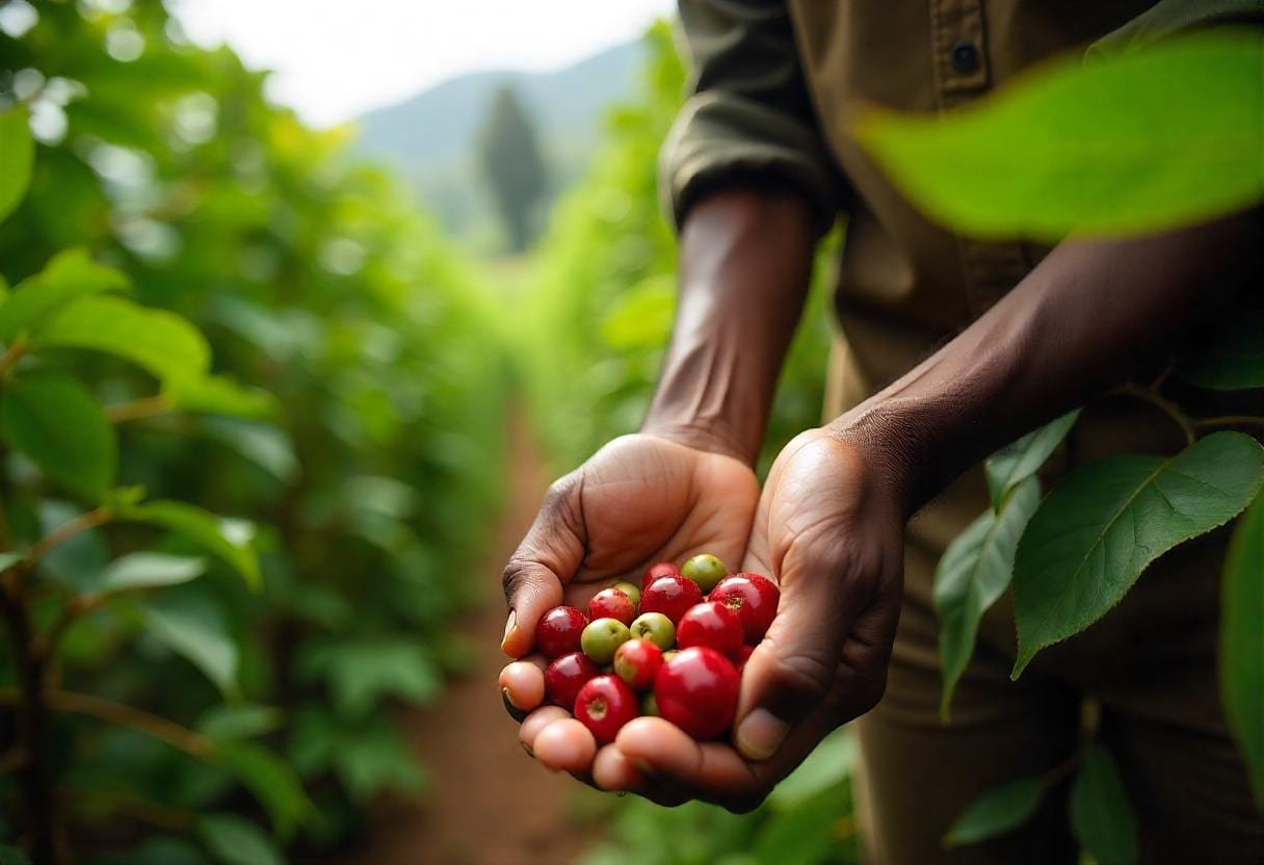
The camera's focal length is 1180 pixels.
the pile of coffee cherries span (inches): 3.3
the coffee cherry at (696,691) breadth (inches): 1.1
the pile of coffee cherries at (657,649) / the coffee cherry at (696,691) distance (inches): 1.9
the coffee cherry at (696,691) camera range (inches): 14.7
